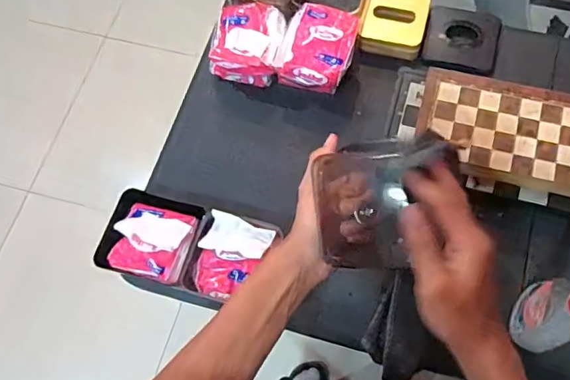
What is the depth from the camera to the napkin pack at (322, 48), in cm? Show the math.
Opposite edges: (327, 6), (305, 90)
Physical span across the view: about 14.1 cm
Span in the image = sqrt((327 - 305)^2 + (90 - 6)^2) = 87 px
Focal length: about 490 px
Depth = focal length * physical span / span in the image = 490 * 14.1 / 87 = 79.4 cm
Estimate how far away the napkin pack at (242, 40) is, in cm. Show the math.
Opposite edges: (256, 2), (237, 84)
Physical span across the view: about 13.8 cm
Span in the image = sqrt((256 - 237)^2 + (84 - 2)^2) = 84 px
Depth = focal length * physical span / span in the image = 490 * 13.8 / 84 = 80.5 cm
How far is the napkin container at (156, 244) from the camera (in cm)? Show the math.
Opposite edges: (107, 225), (192, 252)
Physical span across the view: about 12.8 cm
Span in the image = sqrt((192 - 107)^2 + (252 - 225)^2) = 89 px
Depth = focal length * physical span / span in the image = 490 * 12.8 / 89 = 70.5 cm
